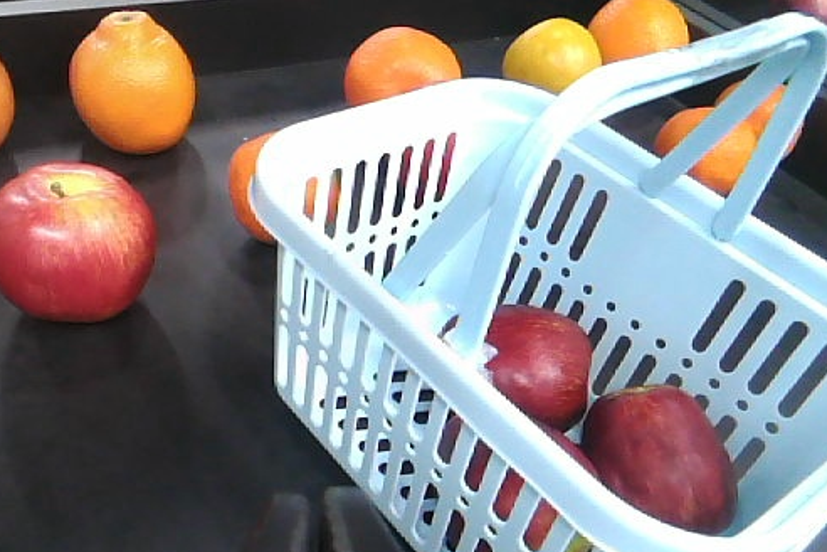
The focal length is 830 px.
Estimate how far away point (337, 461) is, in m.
0.453
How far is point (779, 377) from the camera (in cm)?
39.7
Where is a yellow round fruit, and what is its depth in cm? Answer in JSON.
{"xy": [557, 51], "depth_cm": 72.2}
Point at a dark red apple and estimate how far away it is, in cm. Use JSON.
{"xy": [542, 362], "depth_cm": 42.4}
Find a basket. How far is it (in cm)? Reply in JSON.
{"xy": [417, 164], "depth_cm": 46.0}
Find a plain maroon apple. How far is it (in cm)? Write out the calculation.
Position in the image: (71, 239)
Opposite edges: (68, 162), (68, 320)
Span in pixels = 320 - 162 = 158 px
Actual span ~ 9.2 cm
Depth = focal length * actual span / span in pixels = 830 * 9.2 / 158 = 48.3 cm
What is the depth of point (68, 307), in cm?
47.2
